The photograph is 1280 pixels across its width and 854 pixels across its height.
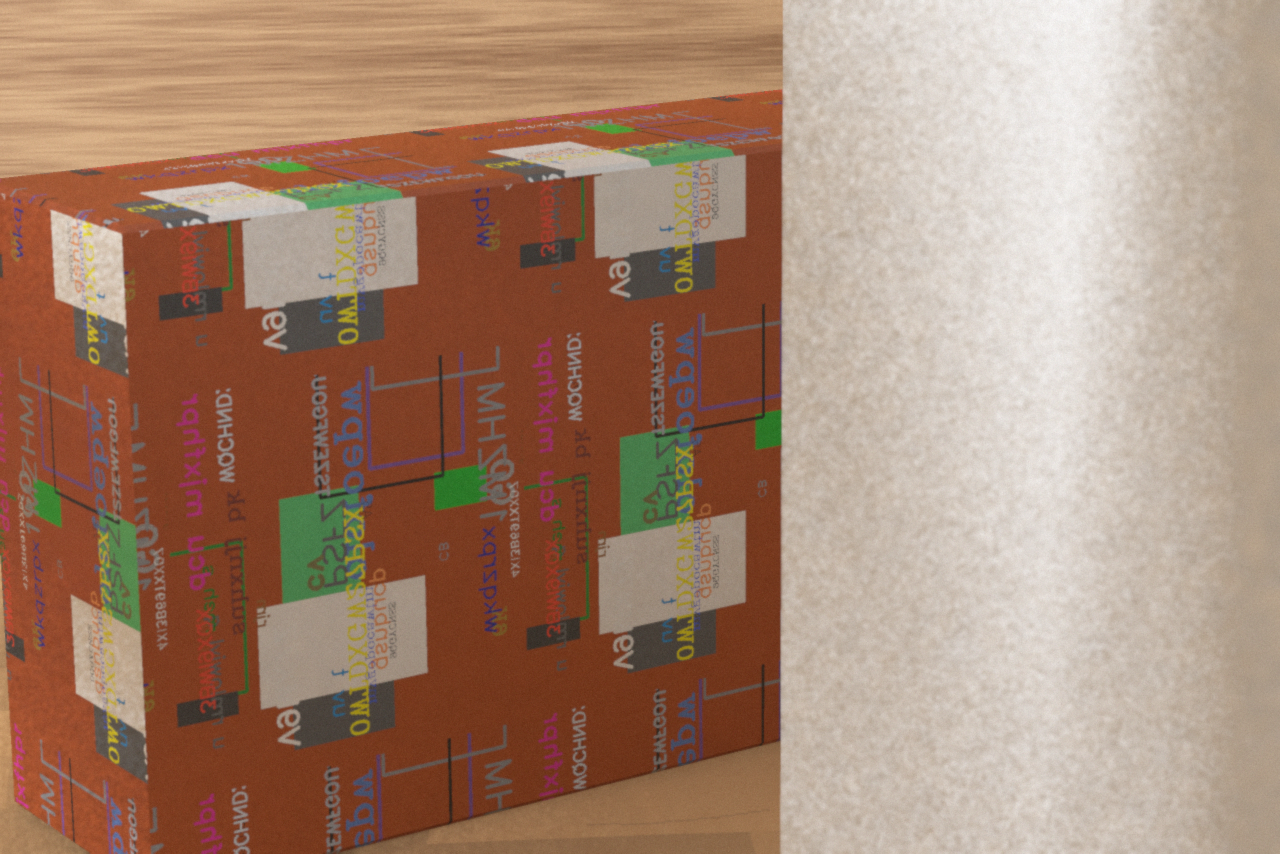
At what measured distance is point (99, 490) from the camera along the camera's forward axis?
0.404 meters

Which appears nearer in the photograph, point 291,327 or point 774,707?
point 291,327

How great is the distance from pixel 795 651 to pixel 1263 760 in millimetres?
50

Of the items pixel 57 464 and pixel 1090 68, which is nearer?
pixel 1090 68

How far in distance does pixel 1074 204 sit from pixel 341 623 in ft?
0.634

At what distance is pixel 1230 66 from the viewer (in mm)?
229

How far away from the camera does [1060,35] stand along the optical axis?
0.789 feet

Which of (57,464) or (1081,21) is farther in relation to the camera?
(57,464)

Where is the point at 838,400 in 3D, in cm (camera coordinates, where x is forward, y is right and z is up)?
(26.6, 1.6, 0.2)

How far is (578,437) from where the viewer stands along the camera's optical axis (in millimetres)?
433

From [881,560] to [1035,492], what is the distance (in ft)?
0.063

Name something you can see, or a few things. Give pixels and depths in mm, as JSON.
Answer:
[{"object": "box", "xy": [391, 475], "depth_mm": 417}]

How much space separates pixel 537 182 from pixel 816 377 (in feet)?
0.521

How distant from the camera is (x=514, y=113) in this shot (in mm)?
732

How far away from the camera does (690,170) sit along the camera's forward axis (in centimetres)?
43.5

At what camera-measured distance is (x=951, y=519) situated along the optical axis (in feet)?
0.846

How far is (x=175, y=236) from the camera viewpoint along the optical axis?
393 mm

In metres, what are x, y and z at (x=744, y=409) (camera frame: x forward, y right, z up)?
(0.448, 0.014, 0.002)
